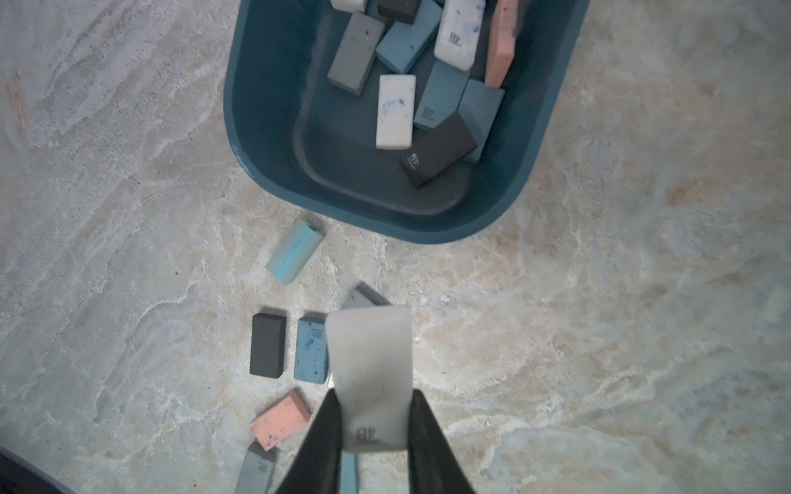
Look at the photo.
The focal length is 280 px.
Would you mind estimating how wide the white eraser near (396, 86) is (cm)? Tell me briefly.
The white eraser near (396, 86) is approximately 2.4 cm in width.
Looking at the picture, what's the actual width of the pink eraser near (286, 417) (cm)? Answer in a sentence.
The span of the pink eraser near (286, 417) from edge to edge is 2.5 cm.
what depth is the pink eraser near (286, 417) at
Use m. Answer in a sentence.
Relative to the camera, the pink eraser near (286, 417) sits at a depth of 0.218 m.
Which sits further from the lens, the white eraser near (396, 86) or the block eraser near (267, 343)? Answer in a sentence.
Given the block eraser near (267, 343) and the white eraser near (396, 86), the farther one from the lens is the block eraser.
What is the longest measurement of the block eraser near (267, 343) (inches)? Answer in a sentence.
Judging from the image, the block eraser near (267, 343) is about 1.8 in long.
